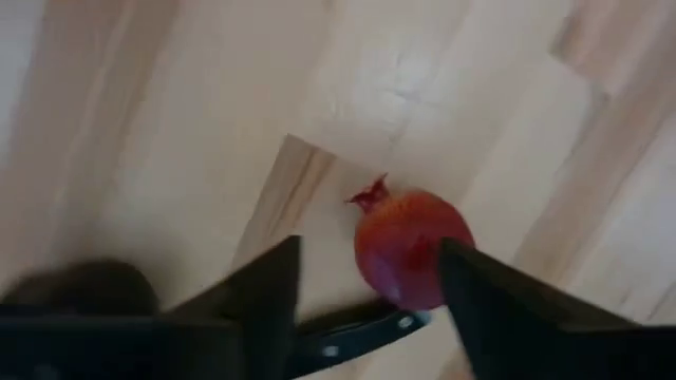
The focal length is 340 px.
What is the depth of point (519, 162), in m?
0.156
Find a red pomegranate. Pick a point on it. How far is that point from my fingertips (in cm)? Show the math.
Where the fingertips would meet: at (373, 251), depth ~ 10.9 cm
Red pomegranate: at (407, 222), depth ~ 12.3 cm
Ahead = object depth - fingertip depth = 12.3 - 10.9 = 1.4 cm
Right of the fingertips ~ 1.4 cm
Down from the fingertips ~ -0.8 cm
Distance = sqrt(ahead**2 + right**2 + down**2) = sqrt(1.4**2 + 1.4**2 + (-0.8)**2) = 2.1 cm
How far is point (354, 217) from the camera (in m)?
0.149
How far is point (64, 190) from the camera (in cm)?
12.4
